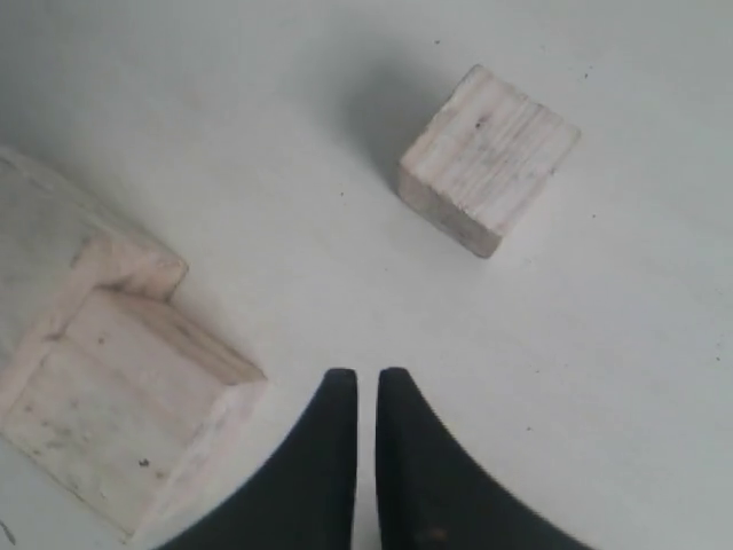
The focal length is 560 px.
In terms of distance from the camera, does the spot at [63, 397] exceed the spot at [282, 126]? Answer yes or no. No.
How far into the scene is the spot at [523, 406], counting from the camera? Report lengths in millimetres. 228 mm.
What distance is there between the spot at [523, 406] and the spot at [282, 126]? Report lengths in millimetres. 162 mm.
Do you think the spot at [109, 444] or the spot at [552, 490] is closer to the camera? The spot at [109, 444].
Let me know the depth of the spot at [24, 344]. Report lengths in millimetres. 178 mm.
